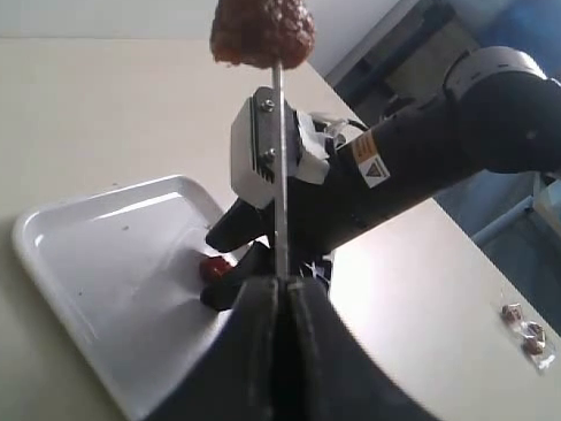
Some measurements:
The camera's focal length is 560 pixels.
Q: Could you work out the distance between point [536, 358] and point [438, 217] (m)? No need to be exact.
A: 0.24 meters
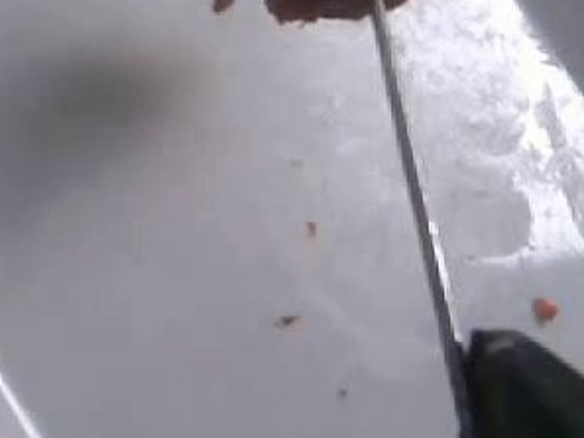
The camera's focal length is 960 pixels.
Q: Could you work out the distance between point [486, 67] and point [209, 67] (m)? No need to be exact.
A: 0.07 meters
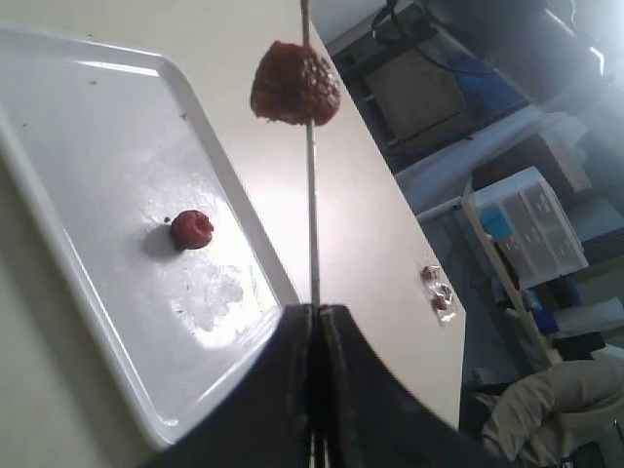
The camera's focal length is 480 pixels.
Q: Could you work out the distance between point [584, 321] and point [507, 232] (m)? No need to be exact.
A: 0.51 meters
